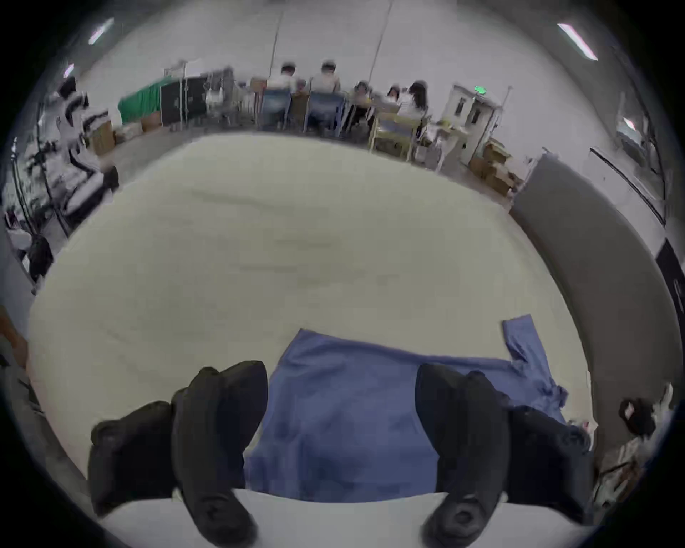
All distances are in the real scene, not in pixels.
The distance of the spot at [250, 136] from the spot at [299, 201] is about 76.8 centimetres.
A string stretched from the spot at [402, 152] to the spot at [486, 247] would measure 263.9 centimetres.
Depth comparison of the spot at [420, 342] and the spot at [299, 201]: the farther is the spot at [299, 201].
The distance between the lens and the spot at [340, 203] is 51.5 centimetres.
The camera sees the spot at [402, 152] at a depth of 255.4 centimetres.
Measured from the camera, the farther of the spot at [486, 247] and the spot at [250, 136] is the spot at [250, 136].
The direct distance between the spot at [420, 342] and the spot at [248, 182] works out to 58.5 centimetres.
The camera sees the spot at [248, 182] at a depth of 50.6 centimetres.
